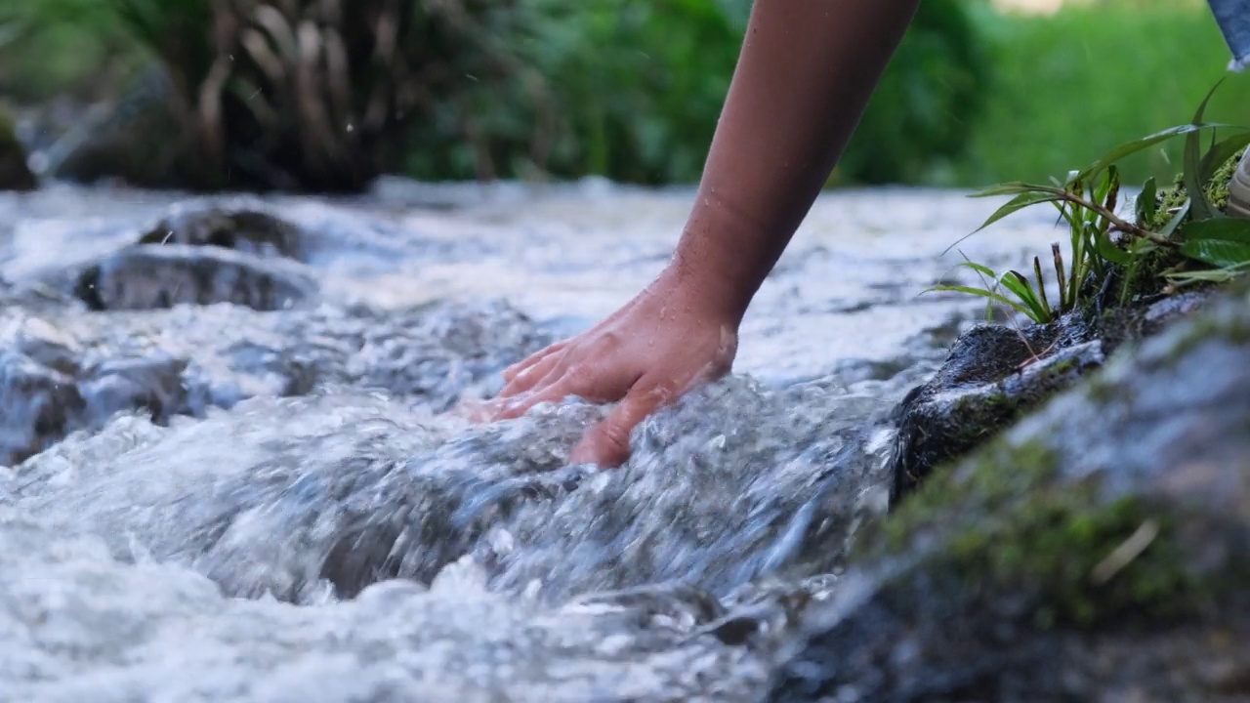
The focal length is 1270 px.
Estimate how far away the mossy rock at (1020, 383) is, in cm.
117.4
